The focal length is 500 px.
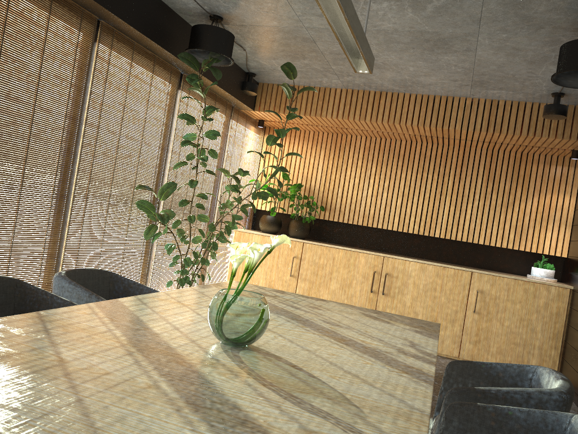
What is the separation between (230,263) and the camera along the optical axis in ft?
26.3

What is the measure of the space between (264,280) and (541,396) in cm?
560

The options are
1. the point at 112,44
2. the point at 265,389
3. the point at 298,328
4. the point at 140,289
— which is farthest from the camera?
the point at 112,44

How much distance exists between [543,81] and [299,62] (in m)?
2.80

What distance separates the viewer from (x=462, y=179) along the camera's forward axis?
7.60 m

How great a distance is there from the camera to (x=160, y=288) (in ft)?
20.4

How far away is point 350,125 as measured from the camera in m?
7.36

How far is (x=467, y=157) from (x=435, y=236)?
128 centimetres

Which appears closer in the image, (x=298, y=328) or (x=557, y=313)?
(x=298, y=328)

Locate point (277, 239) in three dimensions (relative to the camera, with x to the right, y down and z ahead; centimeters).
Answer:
(-6, 11, 240)

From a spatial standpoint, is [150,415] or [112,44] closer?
[150,415]

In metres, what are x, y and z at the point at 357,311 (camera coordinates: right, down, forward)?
(0.53, 0.73, 3.87)

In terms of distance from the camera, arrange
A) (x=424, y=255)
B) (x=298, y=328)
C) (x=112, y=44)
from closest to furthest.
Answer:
(x=298, y=328), (x=112, y=44), (x=424, y=255)

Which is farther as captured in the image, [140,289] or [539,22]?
[539,22]

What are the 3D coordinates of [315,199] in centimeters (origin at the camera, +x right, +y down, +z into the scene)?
(44, -29, 828)

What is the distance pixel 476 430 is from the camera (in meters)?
2.27

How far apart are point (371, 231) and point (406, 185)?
3.10 feet

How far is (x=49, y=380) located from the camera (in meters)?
1.58

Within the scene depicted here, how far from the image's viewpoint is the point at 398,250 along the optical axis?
803 centimetres

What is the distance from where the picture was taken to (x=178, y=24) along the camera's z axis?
209 inches

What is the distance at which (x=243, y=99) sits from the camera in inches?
279

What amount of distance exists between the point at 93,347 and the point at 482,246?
6792mm

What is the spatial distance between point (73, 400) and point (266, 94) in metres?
6.43
